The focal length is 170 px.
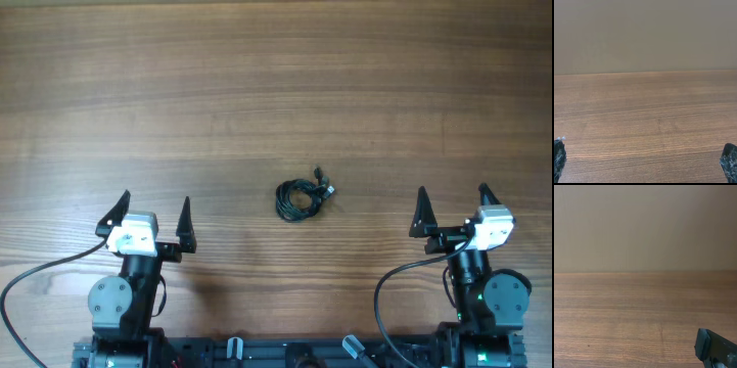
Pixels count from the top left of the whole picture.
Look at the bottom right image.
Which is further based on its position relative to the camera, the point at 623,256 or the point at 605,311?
the point at 623,256

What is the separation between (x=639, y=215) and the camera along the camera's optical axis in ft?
1.828

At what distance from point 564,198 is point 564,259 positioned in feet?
0.715

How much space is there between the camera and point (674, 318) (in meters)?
0.404

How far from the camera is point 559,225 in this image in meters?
0.542

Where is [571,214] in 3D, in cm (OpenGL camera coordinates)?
(-25.3, 21.4, -53.1)

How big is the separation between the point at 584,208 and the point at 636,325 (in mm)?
417

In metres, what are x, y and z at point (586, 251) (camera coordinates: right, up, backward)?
(-0.220, 0.095, -0.592)

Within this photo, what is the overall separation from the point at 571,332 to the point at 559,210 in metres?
0.414

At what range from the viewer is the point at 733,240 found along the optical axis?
0.625 metres

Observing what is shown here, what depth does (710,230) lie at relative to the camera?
60.3 centimetres

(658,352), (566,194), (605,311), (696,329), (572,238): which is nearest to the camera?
(658,352)

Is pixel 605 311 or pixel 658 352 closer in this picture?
pixel 658 352

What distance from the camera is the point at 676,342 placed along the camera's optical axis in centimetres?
33.7

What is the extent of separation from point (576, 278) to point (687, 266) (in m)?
0.420

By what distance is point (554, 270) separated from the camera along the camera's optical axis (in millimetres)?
612

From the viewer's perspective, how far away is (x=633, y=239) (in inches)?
23.24
